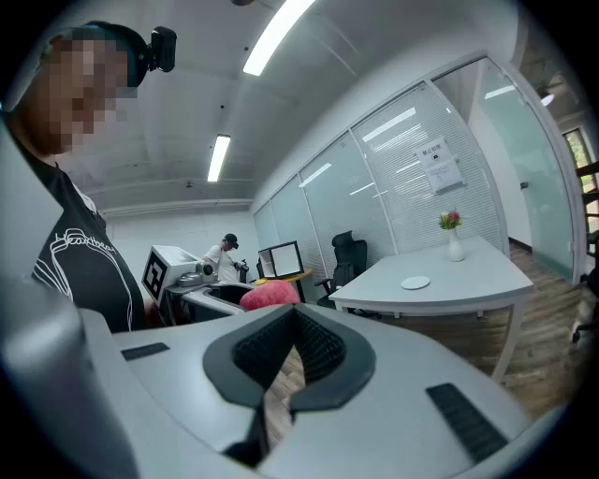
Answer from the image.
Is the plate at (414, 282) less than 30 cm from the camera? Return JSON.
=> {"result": false}
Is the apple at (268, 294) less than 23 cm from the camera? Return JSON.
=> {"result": true}
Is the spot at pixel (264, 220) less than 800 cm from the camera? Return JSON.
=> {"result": true}
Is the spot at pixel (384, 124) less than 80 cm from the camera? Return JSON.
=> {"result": false}
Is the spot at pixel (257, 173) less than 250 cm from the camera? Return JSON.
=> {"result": false}
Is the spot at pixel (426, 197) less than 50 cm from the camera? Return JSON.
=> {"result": false}
